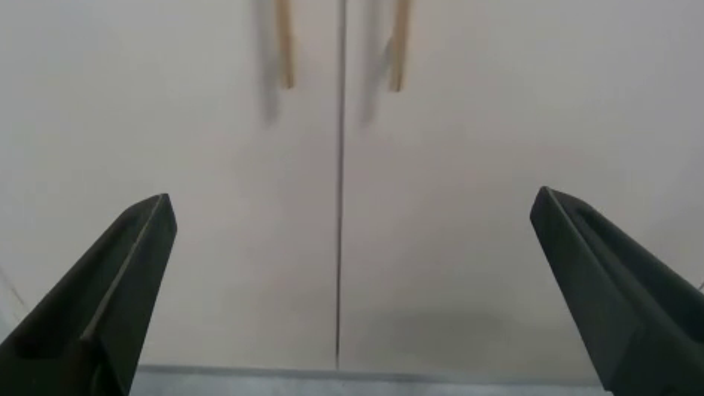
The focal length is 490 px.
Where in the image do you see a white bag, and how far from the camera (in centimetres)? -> I don't see the white bag anywhere in the frame.
